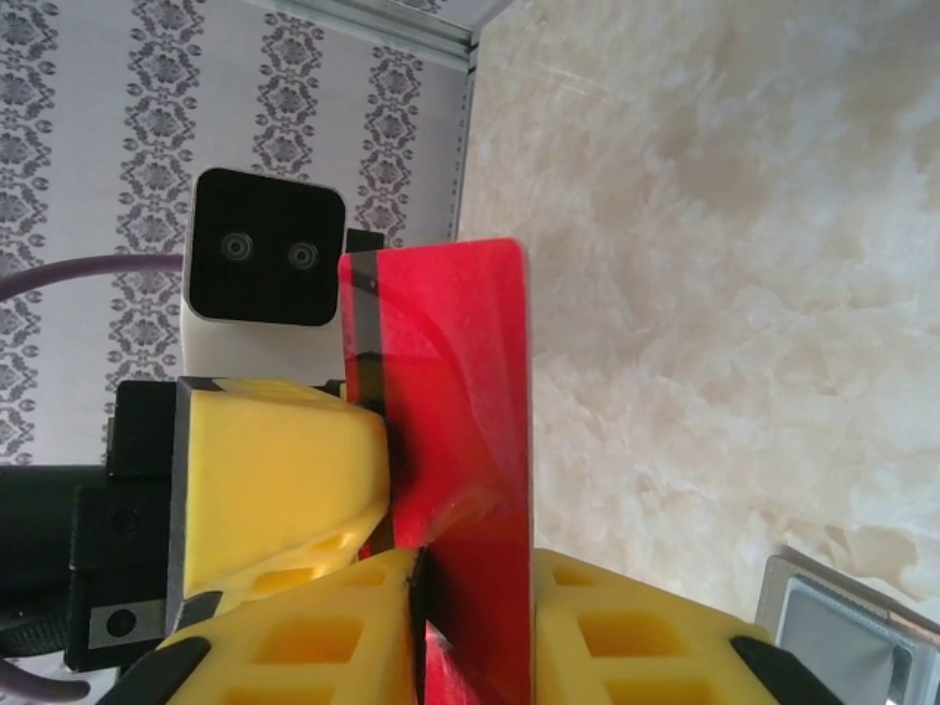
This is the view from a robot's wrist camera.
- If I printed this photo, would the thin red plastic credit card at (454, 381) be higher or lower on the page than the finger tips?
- In the photo, the thin red plastic credit card at (454, 381) appears higher than the finger tips.
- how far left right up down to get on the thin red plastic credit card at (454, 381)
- 0.3 cm to the left and 3.5 cm up to line up with the thin red plastic credit card at (454, 381).
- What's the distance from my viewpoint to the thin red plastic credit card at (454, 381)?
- Depth: 8.0 cm.
